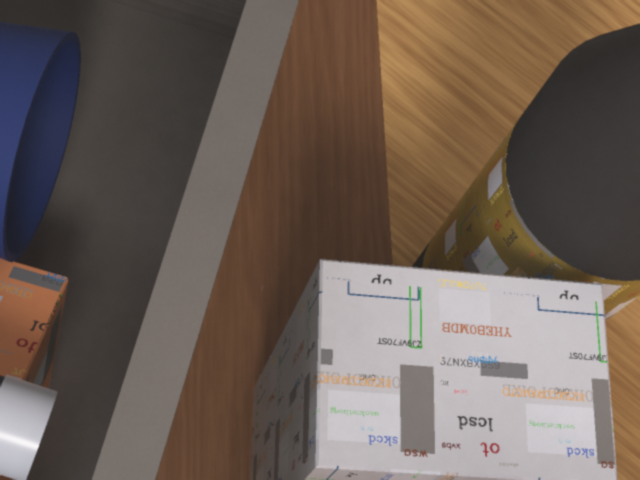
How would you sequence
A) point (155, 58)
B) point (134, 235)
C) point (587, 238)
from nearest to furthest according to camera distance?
point (587, 238) < point (134, 235) < point (155, 58)

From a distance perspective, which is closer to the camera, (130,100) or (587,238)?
(587,238)

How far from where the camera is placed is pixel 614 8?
625mm

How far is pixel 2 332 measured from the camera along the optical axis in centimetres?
41.2

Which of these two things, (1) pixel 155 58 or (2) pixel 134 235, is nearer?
(2) pixel 134 235

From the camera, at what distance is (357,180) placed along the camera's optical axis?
0.557 m

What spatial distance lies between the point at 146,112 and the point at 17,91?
0.153 metres

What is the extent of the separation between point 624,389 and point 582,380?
18.9cm

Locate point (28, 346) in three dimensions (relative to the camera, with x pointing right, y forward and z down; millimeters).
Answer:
(-103, 410, 38)

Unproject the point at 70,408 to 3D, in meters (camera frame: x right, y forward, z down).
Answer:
(-0.105, 0.488, 0.071)

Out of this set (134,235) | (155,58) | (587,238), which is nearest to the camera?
(587,238)

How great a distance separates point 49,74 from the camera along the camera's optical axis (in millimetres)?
463

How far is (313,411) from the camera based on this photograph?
35.1 centimetres

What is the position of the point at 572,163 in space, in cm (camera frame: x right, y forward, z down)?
(7.8, 35.7, -2.4)

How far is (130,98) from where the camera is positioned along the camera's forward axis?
1.797 feet

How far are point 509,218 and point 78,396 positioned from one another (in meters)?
0.204

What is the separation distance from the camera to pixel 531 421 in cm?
35.6

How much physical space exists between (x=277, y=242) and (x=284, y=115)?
67 millimetres

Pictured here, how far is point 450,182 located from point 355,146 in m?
0.050

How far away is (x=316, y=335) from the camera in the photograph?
0.358m

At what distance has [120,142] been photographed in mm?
538

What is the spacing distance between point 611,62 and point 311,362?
129 millimetres
